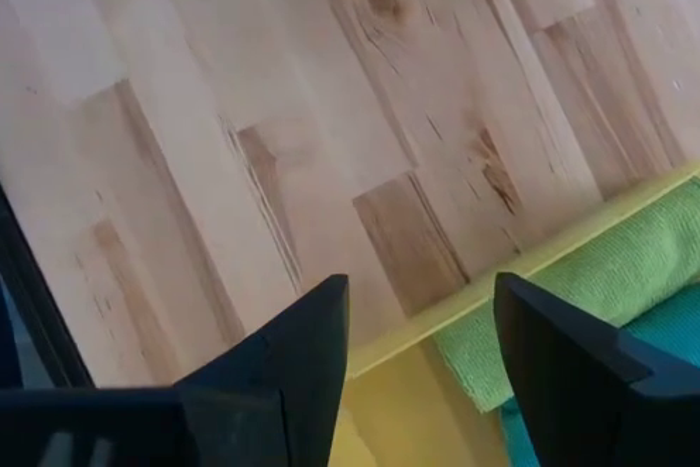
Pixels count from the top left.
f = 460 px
[request] Would the gripper still be short of the yellow basket at pixel (390, 404) after advancing 27 centimeters in the direction it points?
(A) No (B) Yes
[reply] A
[request] In the image from the wrist camera, what shift lines the gripper up on the yellow basket at pixel (390, 404)?
(A) left 0.3 centimeters, up 13.7 centimeters (B) left 0.3 centimeters, down 13.7 centimeters
[reply] B
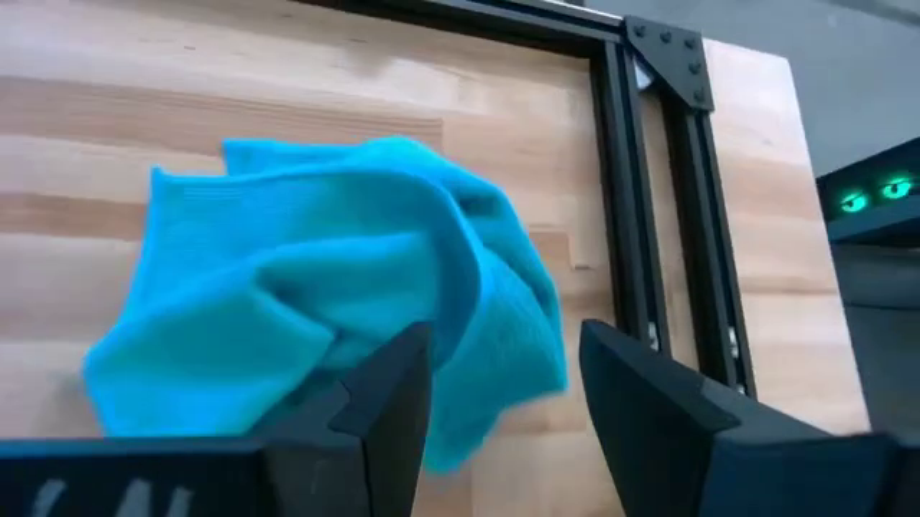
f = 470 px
[request] Would the gripper still be short of the crumpled teal towel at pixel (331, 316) after advancing 3 centimeters in the direction it points?
(A) Yes (B) No
[reply] A
